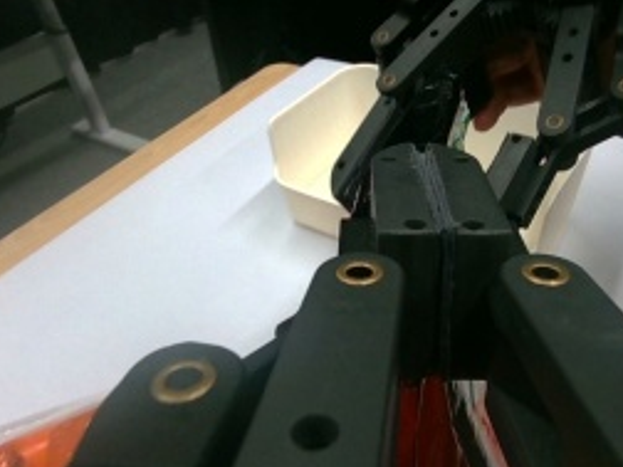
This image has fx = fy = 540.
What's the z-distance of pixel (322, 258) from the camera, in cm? roughly 44.0 centimetres
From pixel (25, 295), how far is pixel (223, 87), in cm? roughly 133.2 centimetres
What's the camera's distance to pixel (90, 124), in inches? roughly 77.7 inches
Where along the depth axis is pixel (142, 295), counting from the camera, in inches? roughly 17.3 inches
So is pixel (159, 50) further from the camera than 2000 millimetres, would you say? yes
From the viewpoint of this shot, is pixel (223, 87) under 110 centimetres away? no
